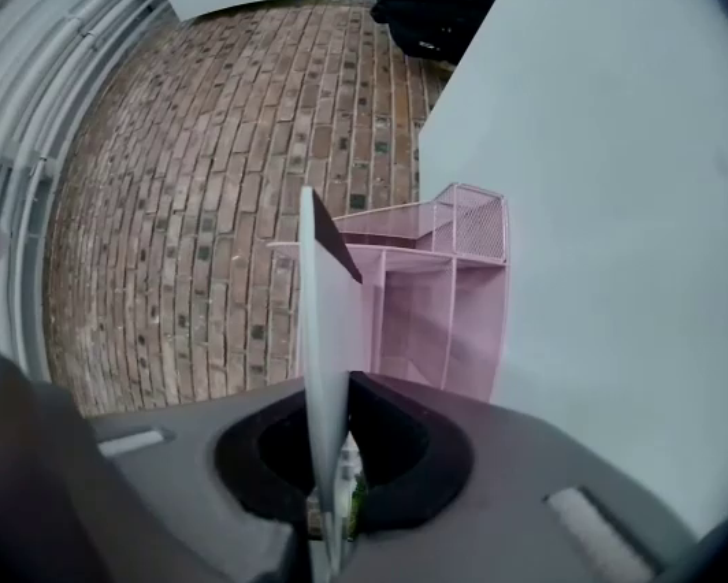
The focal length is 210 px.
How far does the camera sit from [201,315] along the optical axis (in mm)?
470

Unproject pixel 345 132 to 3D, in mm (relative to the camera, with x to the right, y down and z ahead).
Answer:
(-46, -457, 493)

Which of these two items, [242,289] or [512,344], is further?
[242,289]

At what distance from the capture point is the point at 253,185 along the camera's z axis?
470 millimetres

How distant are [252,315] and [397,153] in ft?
1.964

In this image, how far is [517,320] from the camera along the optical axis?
0.210 meters

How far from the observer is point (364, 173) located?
1.664 feet

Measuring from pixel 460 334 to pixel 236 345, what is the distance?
52.5cm

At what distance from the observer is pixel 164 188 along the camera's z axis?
16.74 inches

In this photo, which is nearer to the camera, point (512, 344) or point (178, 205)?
point (512, 344)

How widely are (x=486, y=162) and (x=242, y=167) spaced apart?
23.03 inches

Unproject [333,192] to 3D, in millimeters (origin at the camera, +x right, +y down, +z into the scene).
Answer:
(-79, -260, 500)

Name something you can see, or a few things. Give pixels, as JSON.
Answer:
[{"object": "pink desk organizer", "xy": [437, 289]}, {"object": "notebook", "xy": [320, 289]}]

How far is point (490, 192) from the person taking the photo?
217 millimetres

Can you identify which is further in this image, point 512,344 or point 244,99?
point 244,99

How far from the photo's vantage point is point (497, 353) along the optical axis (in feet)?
0.772

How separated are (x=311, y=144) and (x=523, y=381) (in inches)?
26.30

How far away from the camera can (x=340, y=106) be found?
19.09 inches
